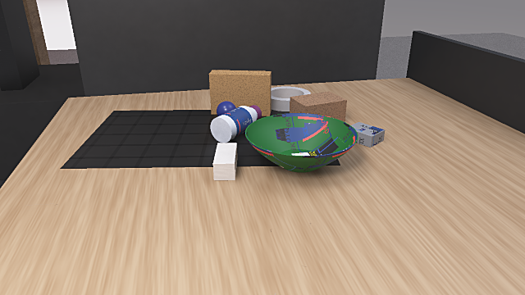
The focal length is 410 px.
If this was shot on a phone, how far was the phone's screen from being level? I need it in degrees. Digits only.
65
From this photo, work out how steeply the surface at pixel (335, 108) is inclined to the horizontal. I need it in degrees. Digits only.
90
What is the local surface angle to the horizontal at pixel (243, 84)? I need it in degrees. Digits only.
90
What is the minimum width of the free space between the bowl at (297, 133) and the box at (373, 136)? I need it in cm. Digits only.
5.6
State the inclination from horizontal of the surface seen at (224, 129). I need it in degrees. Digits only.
90
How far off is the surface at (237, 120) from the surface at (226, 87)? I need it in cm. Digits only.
13.2
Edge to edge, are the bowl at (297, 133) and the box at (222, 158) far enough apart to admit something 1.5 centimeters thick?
Yep.
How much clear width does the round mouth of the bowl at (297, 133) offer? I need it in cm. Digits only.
16.5
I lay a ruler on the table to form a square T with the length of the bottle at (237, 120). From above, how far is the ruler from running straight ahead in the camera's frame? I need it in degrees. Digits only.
58
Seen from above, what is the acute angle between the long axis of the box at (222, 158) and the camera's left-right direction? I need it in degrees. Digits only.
89
